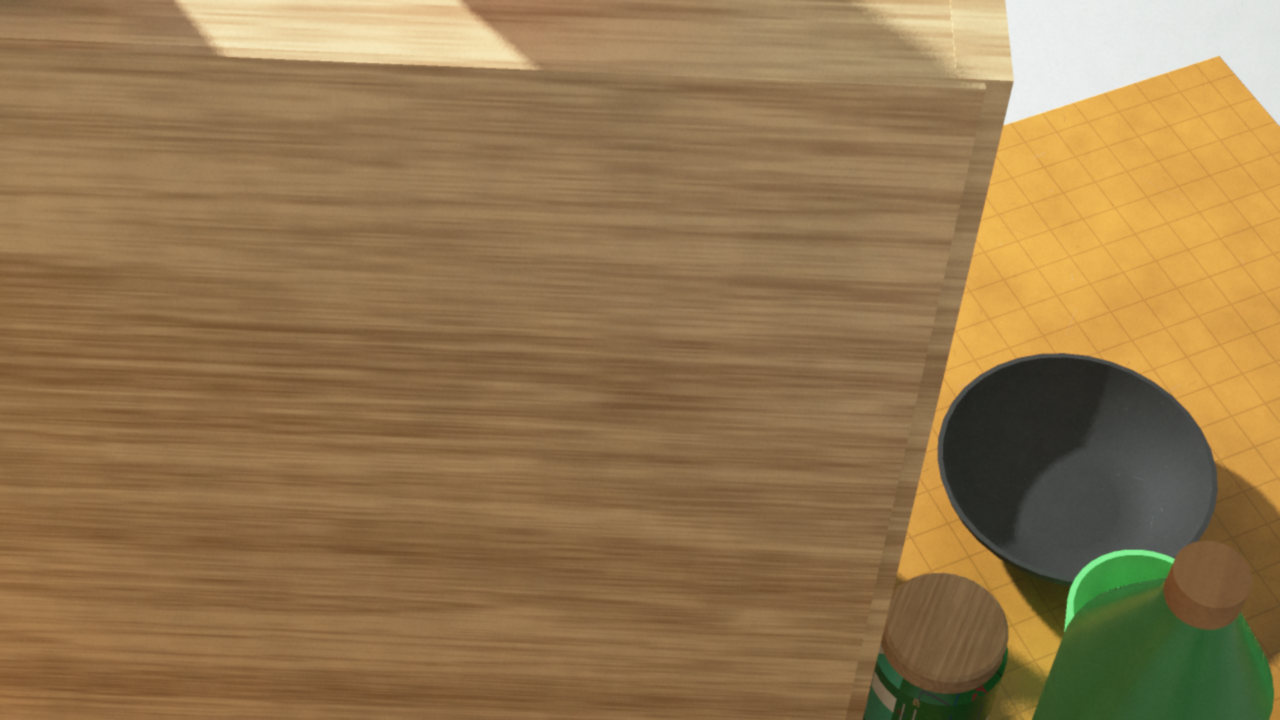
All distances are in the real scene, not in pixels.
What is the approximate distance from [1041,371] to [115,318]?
62.6 cm

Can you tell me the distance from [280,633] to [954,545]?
42.3 cm

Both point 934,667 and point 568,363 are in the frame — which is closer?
point 568,363

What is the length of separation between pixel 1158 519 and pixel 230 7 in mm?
699

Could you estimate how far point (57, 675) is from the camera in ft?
3.093

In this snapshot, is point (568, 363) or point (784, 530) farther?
point (784, 530)

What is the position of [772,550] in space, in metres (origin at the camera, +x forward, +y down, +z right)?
(0.840, 0.076, 0.053)

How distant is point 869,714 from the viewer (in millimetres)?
1052

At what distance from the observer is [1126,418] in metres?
1.201

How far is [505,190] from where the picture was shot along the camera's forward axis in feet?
2.213

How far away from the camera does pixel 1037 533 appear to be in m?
1.171

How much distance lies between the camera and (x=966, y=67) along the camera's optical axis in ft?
2.086

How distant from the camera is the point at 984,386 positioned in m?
1.192

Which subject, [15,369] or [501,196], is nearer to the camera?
[501,196]

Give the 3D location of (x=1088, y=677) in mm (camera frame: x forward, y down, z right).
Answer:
(842, 128, 180)

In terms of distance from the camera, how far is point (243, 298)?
0.723 m

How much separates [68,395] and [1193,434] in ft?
2.156
